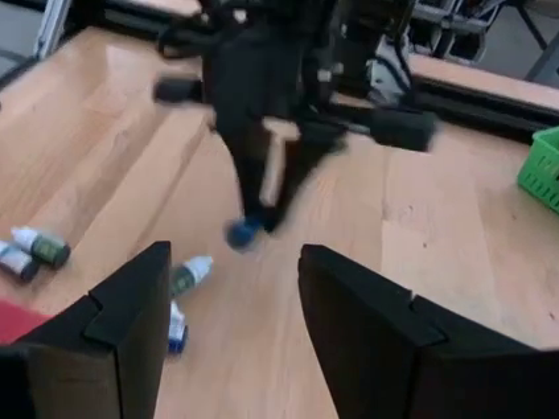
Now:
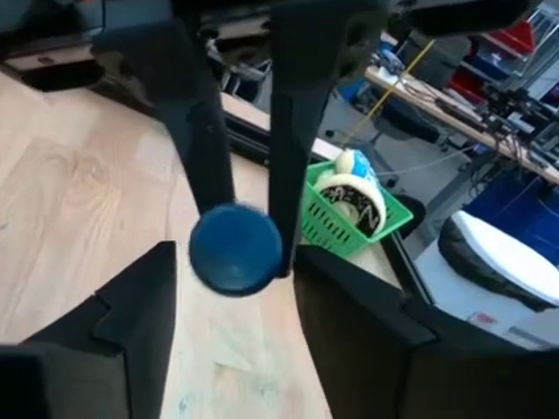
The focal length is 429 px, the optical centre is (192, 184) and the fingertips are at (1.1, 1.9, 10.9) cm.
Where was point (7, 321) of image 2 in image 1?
[254, 284]
